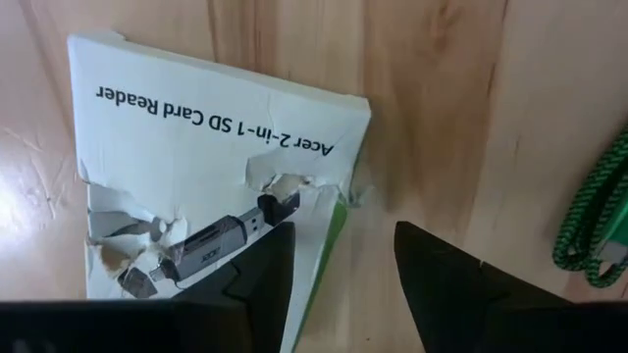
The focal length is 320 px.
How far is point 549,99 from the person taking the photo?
9.4 centimetres

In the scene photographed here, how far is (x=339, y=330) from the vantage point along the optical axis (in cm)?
14.0

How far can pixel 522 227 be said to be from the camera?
0.114 m

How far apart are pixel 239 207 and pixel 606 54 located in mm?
116

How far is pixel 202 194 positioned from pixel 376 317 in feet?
0.291

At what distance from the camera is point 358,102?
9.3 cm

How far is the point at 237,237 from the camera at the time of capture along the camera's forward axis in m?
0.106

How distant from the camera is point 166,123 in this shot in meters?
0.094

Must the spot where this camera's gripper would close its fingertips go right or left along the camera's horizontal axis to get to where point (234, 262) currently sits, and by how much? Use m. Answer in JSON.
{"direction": "left", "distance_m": 0.029}

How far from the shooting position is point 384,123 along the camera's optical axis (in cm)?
9.9

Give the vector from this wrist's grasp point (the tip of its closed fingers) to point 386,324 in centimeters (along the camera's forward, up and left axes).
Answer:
(2.8, -4.4, -2.0)

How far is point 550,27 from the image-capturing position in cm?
8.6

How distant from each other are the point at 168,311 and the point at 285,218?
0.232ft

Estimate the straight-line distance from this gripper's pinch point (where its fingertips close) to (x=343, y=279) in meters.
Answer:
0.027

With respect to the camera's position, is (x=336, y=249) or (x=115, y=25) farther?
(x=336, y=249)

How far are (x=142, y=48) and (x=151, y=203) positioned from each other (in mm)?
48

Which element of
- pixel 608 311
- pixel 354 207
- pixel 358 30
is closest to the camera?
pixel 608 311

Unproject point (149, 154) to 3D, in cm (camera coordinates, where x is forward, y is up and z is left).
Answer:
(9.9, 0.8, 5.2)

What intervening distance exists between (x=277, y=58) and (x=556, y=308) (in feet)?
0.278

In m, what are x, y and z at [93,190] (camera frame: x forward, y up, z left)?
(0.105, -0.004, 0.074)

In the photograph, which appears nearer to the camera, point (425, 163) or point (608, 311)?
point (608, 311)

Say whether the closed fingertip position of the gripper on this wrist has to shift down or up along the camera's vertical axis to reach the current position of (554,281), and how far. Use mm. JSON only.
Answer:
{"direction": "down", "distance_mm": 21}

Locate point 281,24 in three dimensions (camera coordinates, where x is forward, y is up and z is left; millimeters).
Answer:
(88, 43, 10)

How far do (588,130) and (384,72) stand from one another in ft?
0.220

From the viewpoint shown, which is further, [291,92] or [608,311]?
[291,92]

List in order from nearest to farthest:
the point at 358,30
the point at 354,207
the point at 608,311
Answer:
the point at 608,311, the point at 358,30, the point at 354,207

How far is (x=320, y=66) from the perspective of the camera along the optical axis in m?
0.093
